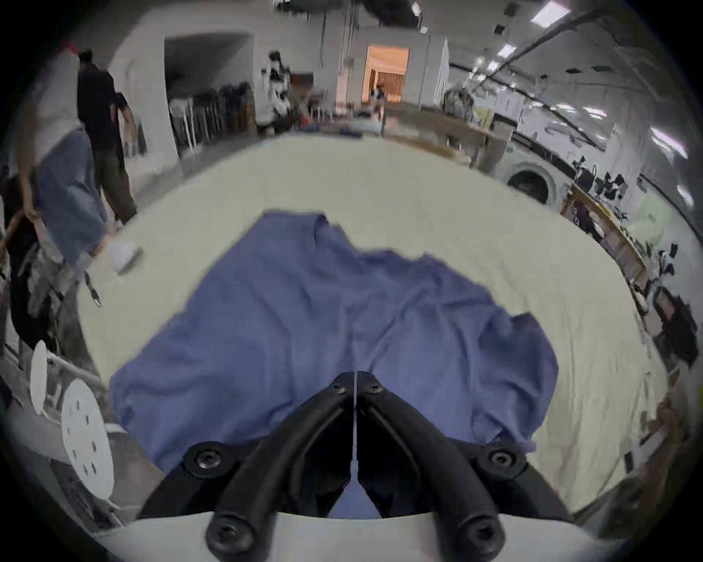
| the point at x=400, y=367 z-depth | 174 millimeters |
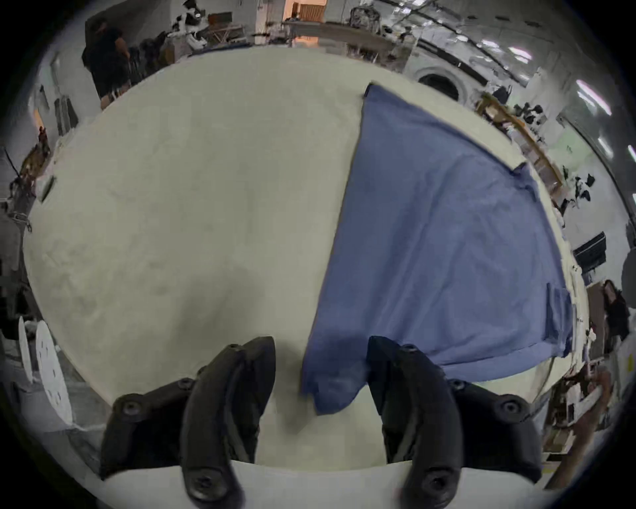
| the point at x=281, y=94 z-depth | 218 millimeters |
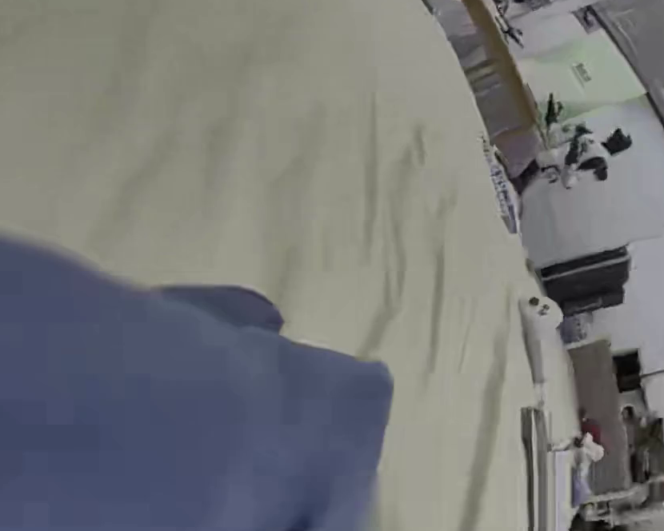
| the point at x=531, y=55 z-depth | 4894 millimeters |
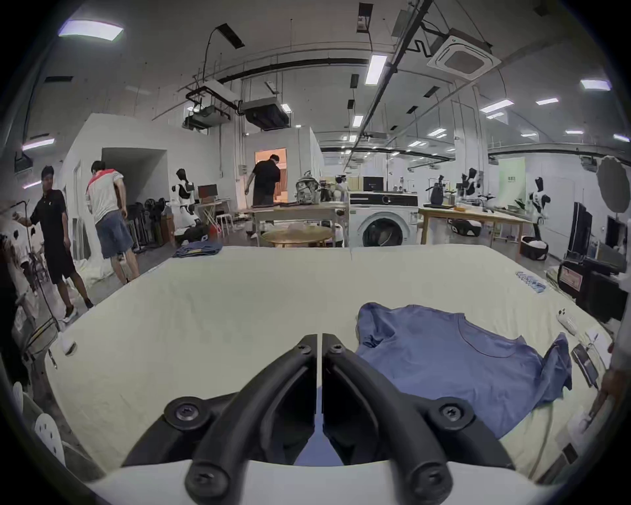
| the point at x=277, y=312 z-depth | 493 millimeters |
